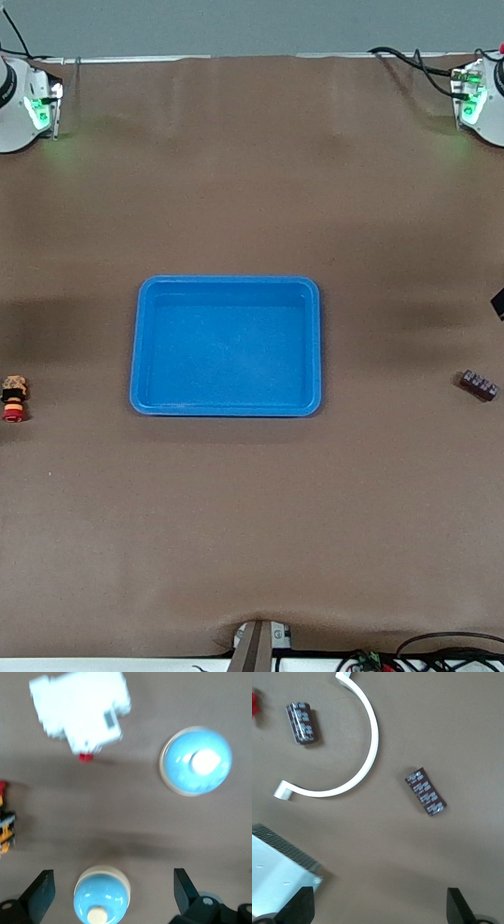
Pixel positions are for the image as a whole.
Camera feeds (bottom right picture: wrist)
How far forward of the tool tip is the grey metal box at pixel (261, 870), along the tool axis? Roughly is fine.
Projected onto the approach axis, the distance from the fingertips to the grey metal box at pixel (261, 870) comes to 5 inches.

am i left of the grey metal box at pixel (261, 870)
no

